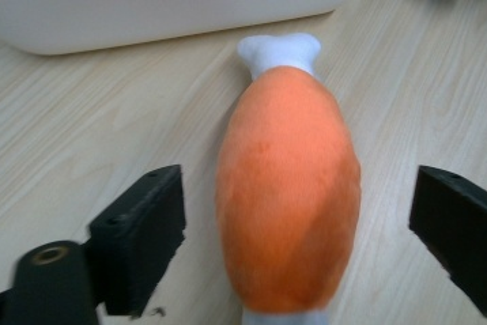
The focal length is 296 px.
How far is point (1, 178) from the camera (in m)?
0.163
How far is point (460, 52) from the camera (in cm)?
23.3
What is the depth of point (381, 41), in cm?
22.8
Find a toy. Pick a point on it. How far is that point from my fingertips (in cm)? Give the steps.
Where the fingertips would meet: at (297, 182), depth ~ 11.4 cm
Toy: at (287, 191), depth ~ 12.3 cm
Ahead = object depth - fingertip depth = 12.3 - 11.4 = 0.9 cm
Right of the fingertips ~ -0.3 cm
Down from the fingertips ~ 0.4 cm
Distance = sqrt(ahead**2 + right**2 + down**2) = sqrt(0.9**2 + (-0.3)**2 + 0.4**2) = 1.0 cm
